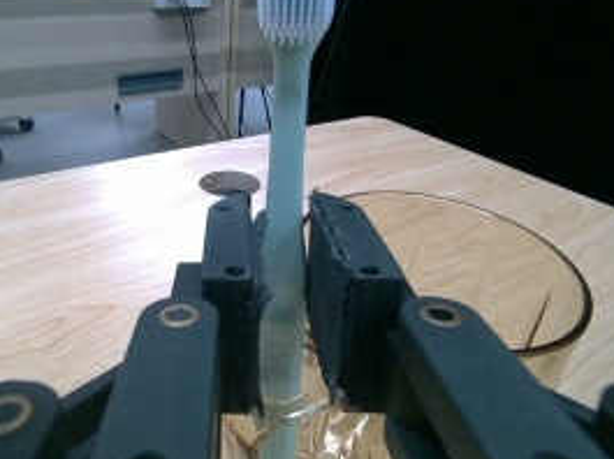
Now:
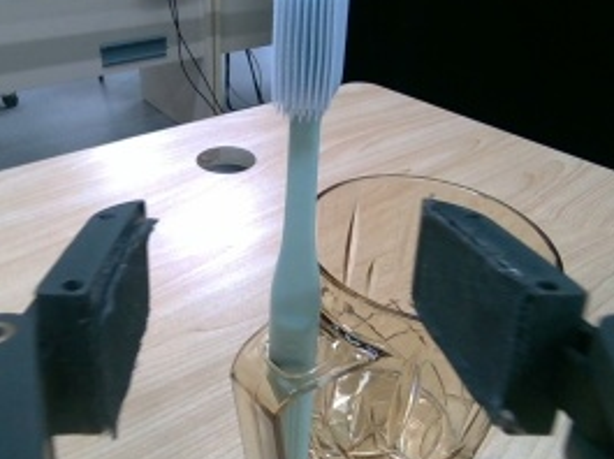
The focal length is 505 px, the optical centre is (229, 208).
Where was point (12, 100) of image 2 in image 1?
[28, 124]
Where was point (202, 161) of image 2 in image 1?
[205, 184]
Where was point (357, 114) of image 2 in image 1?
[367, 147]
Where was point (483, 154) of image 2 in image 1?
[496, 192]
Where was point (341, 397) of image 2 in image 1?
[333, 437]
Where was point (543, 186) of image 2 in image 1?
[560, 227]
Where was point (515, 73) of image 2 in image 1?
[530, 120]
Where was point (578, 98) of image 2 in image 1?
[594, 148]
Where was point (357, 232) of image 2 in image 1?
hidden
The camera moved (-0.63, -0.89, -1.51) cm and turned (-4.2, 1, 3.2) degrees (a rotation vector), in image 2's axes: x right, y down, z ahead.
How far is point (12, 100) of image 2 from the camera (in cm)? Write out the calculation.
In image 1: (28, 124)
Lens distortion: small
Without the rotation = (28, 124) rotated by (4.2, -1, -3.2) degrees = (9, 97)
Shift in x = 9 - 12 = -3 px, too small to triangulate
Depth by eye: about 220.1 cm
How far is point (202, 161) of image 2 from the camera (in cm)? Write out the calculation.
In image 1: (205, 184)
Lens distortion: small
Without the rotation = (205, 184) rotated by (4.2, -1, -3.2) degrees = (194, 148)
Shift in y = 148 - 161 = -13 px
Pixels from centre = 148 - 208 = -60 px
Depth = (focal length * move down - pixels from centre * move ahead) / shift = (505 * (-0.89) - (-60) * (-1.51)) / (-13) = (-449.45 - 90.6) / (-13) = -540.05 / (-13) = 41.5 cm
